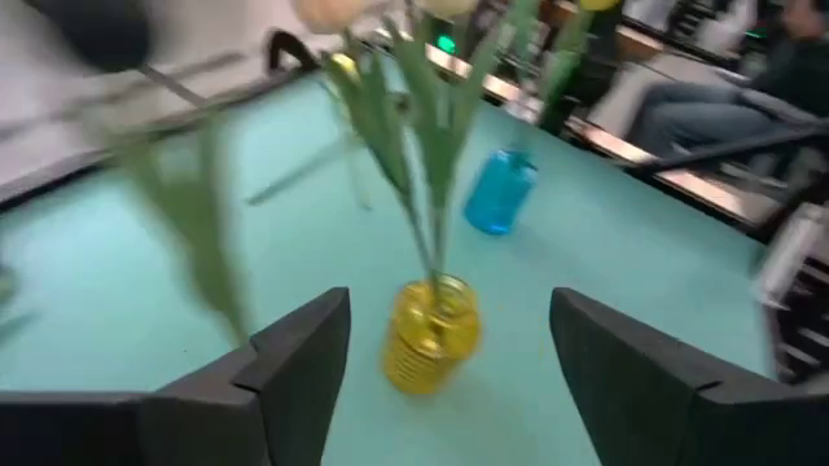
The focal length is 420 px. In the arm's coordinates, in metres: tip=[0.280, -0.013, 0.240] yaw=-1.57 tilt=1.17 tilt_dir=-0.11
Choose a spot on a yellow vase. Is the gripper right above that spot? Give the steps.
Yellow vase: at (433, 333)
Where the gripper would land: below the image
Offset right in the image ≈ 0.046 m
Offset up in the image ≈ 0.108 m
Image right, in the arm's axes = (cos(yaw), sin(yaw)) = (cos(-1.57), sin(-1.57)) = (0.001, -1.000)
Image up, in the arm's axes = (-sin(yaw), cos(yaw)) = (1.000, 0.001)
Move = offset right · image right + offset up · image up = 0.046 · (0.001, -1.000) + 0.108 · (1.000, 0.001) = (0.108, -0.046) m
Goal = tip + move = (0.280, -0.013) + (0.108, -0.046) = (0.388, -0.059) m
Distance to move = √(0.108² + (-0.046)²) = 0.117 m
Lined up (within 0.02 m)? 0.117 ≥ 0.02, so no
